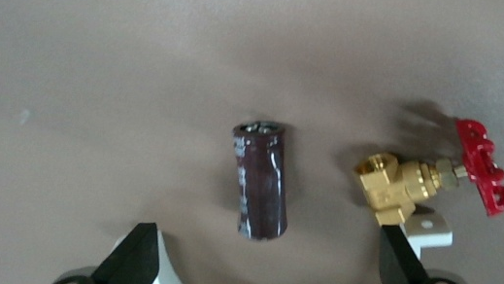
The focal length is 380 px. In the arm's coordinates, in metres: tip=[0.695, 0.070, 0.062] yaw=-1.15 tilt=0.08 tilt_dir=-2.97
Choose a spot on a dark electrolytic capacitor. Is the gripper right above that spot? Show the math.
Dark electrolytic capacitor: at (260, 178)
Spot straight below the gripper: (275, 202)
Gap right in the picture ≈ -0.006 m
Gap up in the picture ≈ 0.015 m
Picture right, in the arm's axes = (cos(yaw), sin(yaw)) = (cos(-1.15), sin(-1.15)) = (0.408, -0.913)
Picture up, in the arm's axes = (-sin(yaw), cos(yaw)) = (0.913, 0.408)
Move = gap right × picture right + gap up × picture up = -0.006 × (0.408, -0.913) + 0.015 × (0.913, 0.408) = (0.011, 0.012) m
Goal = tip + move = (0.695, 0.070) + (0.011, 0.012) = (0.706, 0.082) m
Length of the move = √(0.011² + 0.012²) = 0.016 m
Lined up (within 0.02 m)? 0.016 < 0.02, so yes
